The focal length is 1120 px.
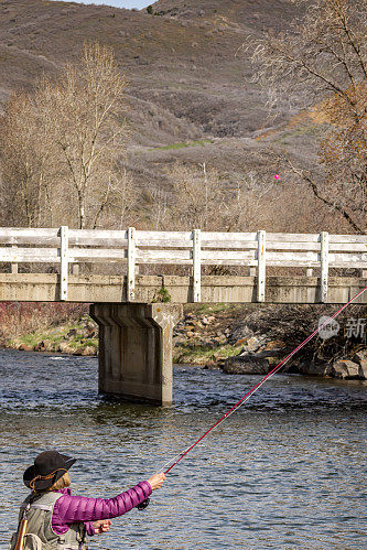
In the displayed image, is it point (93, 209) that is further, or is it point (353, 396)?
point (93, 209)

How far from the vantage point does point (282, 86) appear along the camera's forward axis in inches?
1464

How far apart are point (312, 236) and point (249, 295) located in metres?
2.34

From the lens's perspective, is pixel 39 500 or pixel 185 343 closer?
pixel 39 500

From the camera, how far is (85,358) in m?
43.1

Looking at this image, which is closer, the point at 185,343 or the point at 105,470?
the point at 105,470

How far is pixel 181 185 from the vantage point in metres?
56.3

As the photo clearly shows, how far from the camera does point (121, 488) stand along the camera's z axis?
1632cm

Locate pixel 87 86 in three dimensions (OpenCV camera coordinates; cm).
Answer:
(-457, -897, 5383)

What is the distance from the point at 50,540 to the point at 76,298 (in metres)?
18.4

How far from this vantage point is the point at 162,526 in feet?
46.1

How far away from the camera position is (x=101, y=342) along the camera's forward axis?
30292 millimetres

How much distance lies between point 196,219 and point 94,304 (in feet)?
77.9

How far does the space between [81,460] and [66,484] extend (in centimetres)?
1151

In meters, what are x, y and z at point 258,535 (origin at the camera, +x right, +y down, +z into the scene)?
(0.91, 3.15, 13.43)

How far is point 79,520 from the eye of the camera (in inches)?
302

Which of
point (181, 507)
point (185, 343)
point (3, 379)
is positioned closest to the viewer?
point (181, 507)

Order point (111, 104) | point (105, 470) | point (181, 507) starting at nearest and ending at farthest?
point (181, 507)
point (105, 470)
point (111, 104)

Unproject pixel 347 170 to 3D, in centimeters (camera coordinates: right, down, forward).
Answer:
(531, -338, 3626)

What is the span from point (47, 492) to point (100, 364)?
2293 cm

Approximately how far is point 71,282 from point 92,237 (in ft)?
3.89

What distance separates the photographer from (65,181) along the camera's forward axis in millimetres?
58787

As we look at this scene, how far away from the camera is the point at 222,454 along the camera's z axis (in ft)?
66.9
